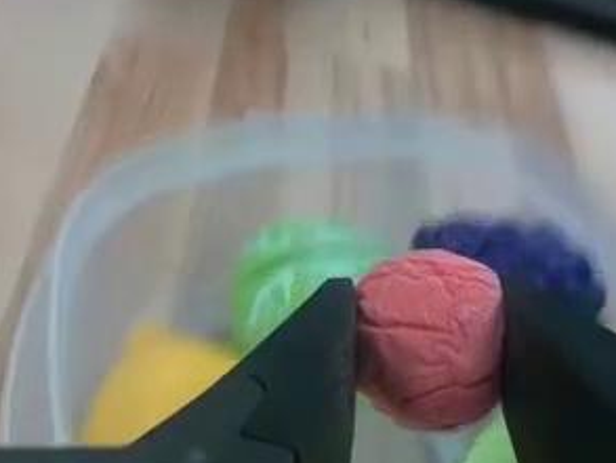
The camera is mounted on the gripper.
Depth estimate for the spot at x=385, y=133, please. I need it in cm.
27.7cm
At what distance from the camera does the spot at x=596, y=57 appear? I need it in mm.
366mm
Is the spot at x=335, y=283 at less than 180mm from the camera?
yes
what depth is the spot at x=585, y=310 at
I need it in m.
0.180m
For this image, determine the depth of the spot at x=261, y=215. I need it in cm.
23.5cm
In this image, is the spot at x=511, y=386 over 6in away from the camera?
no
